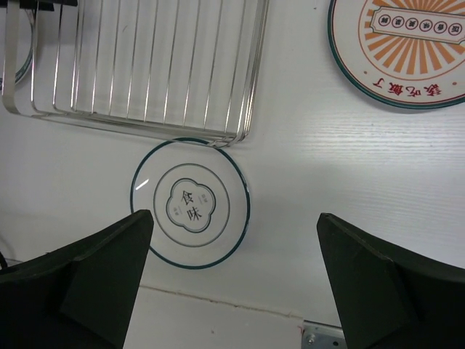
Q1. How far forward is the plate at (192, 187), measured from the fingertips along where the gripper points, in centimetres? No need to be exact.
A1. 17 centimetres.

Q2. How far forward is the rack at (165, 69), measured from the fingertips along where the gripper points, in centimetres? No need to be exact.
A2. 29 centimetres.

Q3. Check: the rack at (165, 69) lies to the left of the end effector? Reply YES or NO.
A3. YES.

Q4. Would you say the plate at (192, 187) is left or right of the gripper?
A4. Left.

